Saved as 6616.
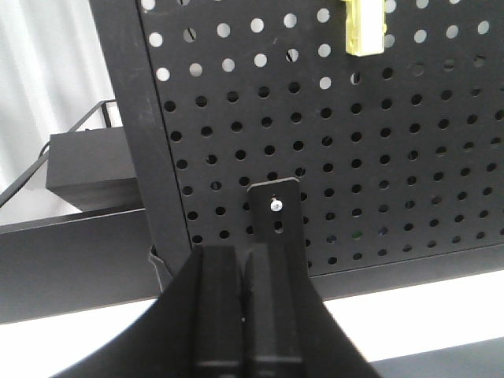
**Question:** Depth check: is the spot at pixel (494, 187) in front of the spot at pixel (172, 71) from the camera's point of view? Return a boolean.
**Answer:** False

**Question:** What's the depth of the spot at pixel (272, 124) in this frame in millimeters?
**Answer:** 205 millimetres

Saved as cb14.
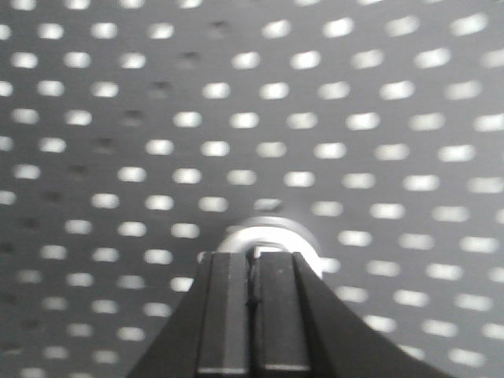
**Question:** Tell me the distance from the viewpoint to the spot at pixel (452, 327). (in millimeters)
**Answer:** 158 millimetres

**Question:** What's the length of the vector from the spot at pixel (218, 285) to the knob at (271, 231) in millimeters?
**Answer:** 43 millimetres

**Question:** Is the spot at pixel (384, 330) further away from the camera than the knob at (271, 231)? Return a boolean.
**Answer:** True

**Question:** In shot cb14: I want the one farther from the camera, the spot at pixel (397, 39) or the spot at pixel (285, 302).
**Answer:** The spot at pixel (397, 39)

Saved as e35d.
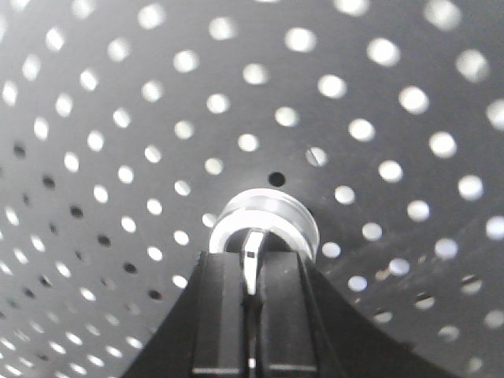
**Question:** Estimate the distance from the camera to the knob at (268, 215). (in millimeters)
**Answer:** 118 millimetres

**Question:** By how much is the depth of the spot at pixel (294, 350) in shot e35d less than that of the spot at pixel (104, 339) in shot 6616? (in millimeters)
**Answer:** 183 millimetres

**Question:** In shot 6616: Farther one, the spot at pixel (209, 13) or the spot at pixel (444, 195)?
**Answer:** The spot at pixel (444, 195)

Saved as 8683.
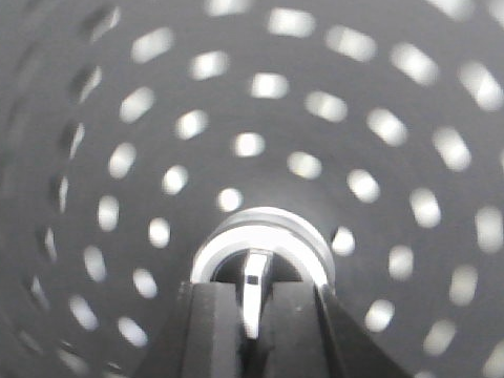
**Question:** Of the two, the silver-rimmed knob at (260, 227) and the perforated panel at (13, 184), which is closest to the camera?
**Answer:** The silver-rimmed knob

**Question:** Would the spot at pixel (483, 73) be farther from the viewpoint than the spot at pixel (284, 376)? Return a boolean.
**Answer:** True

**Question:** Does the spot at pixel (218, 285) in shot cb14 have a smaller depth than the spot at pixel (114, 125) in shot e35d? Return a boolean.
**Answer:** True

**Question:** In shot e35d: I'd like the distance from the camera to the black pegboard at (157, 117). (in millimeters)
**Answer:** 133 millimetres

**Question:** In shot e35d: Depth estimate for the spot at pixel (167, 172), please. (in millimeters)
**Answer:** 142 millimetres

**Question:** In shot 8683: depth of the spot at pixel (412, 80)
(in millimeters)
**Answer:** 128 millimetres

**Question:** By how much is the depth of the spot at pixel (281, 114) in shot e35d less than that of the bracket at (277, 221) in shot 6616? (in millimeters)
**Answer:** 107 millimetres

